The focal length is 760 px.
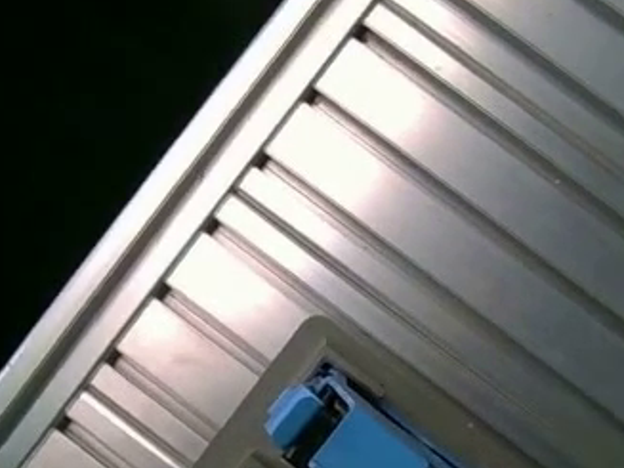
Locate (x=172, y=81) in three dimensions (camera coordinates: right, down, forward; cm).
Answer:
(-20.7, -22.5, 115.5)

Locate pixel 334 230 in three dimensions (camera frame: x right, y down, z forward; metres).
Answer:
(0.011, -0.001, 0.363)

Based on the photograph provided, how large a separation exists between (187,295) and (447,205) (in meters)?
0.131

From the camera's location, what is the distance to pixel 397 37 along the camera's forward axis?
14.69 inches

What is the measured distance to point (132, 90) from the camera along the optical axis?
1159 mm

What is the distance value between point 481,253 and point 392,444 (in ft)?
0.572

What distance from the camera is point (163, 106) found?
1152mm

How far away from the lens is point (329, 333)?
350mm

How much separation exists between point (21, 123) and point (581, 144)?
992 millimetres

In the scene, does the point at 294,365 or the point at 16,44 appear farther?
the point at 16,44

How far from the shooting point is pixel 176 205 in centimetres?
36.9

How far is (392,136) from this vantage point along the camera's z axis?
0.367m

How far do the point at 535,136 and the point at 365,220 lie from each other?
0.091 meters

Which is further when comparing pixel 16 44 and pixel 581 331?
pixel 16 44

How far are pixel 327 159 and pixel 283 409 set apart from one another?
0.604ft

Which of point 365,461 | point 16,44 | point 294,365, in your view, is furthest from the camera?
point 16,44

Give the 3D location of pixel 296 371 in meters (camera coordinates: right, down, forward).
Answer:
(-0.007, 0.064, 0.348)

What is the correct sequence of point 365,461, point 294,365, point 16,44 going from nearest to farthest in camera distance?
point 365,461 < point 294,365 < point 16,44

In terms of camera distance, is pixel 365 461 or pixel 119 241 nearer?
pixel 365 461

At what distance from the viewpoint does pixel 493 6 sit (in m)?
0.371

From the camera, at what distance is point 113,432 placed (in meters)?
0.357

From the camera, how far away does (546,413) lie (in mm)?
346

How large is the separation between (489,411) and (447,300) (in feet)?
0.183
